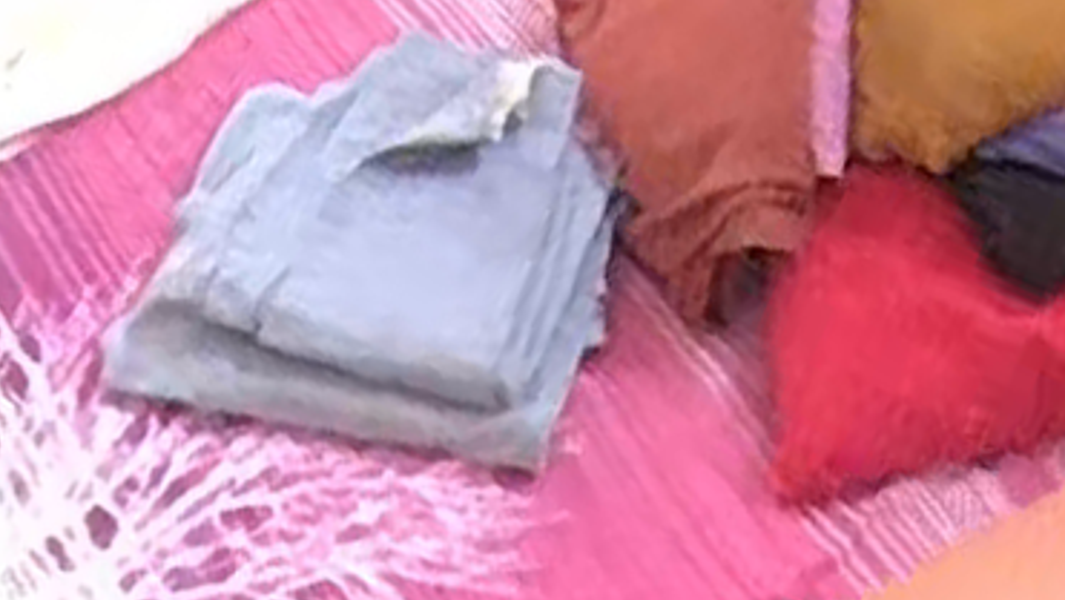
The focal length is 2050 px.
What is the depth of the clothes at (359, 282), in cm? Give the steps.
Opposite edges: (176, 211), (606, 291)
Physical size ≈ 24.9 cm
Size in pixels = √((606 - 176)² + (291 - 211)²) = 437 px
Depth = focal length × physical size / size in pixels = 2050 × 24.9 / 437 = 116.8 cm
